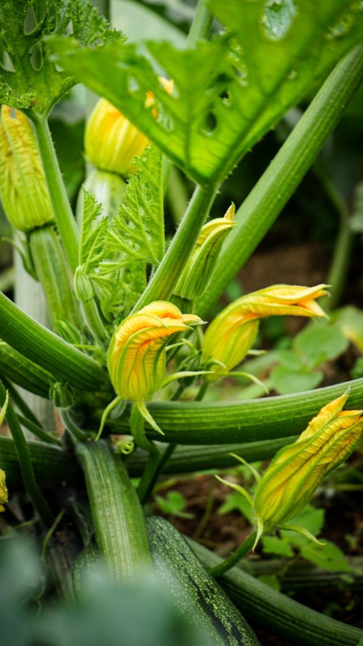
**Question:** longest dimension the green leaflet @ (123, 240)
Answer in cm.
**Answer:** 11.0 centimetres

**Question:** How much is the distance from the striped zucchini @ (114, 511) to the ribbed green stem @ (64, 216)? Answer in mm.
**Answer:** 197 millimetres

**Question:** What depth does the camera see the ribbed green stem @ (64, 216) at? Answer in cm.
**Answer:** 69.7 centimetres

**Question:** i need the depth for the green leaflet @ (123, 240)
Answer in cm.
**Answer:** 66.3 centimetres

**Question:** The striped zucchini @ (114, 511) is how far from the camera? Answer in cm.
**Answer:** 65.7 centimetres

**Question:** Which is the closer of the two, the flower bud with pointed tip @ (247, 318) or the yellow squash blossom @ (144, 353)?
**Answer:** the yellow squash blossom

